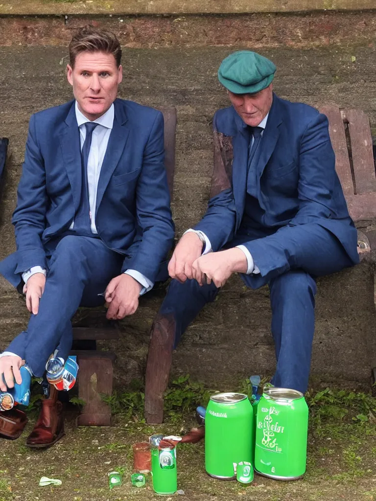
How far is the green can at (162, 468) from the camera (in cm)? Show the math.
Edges: (163, 448), (164, 495)
Real size ≈ 18.7 cm
Size in the image = √((164 − 163)² + (495 − 448)²) = 47 px
Focal length ≈ 680 px
Distance from the camera = focal length × real size ÷ size in the image = 680 × 18.7 ÷ 47 = 270.6 cm
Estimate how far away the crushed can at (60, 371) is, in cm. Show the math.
Edges: (60, 357), (60, 391)
Real size ≈ 15.8 cm
Size in the image = 391 − 357 = 34 px
Distance from the camera = focal length × real size ÷ size in the image = 680 × 15.8 ÷ 34 = 316.0 cm
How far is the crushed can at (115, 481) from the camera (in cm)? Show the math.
Edges: (112, 471), (112, 488)
Real size ≈ 6.9 cm
Size in the image = 488 − 471 = 17 px
Distance from the camera = focal length × real size ÷ size in the image = 680 × 6.9 ÷ 17 = 276.0 cm
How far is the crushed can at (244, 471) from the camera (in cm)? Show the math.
Edges: (244, 461), (244, 484)
Real size ≈ 9.3 cm
Size in the image = 484 − 461 = 23 px
Distance from the camera = focal length × real size ÷ size in the image = 680 × 9.3 ÷ 23 = 275.0 cm
